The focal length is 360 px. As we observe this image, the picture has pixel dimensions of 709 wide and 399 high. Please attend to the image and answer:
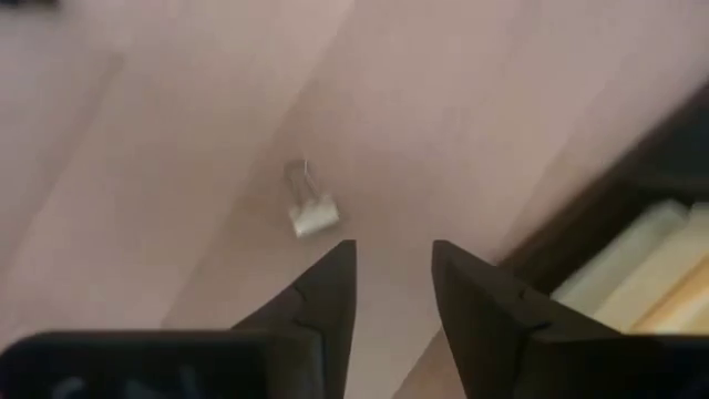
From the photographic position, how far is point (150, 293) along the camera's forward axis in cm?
12.0

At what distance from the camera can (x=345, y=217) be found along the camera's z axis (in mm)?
128

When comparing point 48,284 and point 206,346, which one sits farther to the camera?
point 48,284

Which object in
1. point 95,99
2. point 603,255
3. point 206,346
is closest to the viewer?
point 206,346

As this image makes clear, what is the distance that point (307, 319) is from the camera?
0.207 ft

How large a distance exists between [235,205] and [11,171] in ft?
0.21

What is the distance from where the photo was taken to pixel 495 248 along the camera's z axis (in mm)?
144

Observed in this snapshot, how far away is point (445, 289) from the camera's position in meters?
0.09

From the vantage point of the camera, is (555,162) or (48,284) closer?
(48,284)

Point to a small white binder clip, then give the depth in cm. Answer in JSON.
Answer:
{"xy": [312, 211], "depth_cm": 12.5}

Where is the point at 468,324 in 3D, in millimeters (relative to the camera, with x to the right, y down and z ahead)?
(25, 28, 79)

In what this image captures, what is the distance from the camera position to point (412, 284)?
0.459 feet

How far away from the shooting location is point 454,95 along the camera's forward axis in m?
0.13

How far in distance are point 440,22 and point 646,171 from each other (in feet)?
0.31

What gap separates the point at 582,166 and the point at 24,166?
194 mm

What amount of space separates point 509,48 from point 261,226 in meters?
0.11

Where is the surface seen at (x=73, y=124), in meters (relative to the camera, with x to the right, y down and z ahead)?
(-0.083, -0.022, 0.104)

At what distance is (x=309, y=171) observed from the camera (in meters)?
0.12
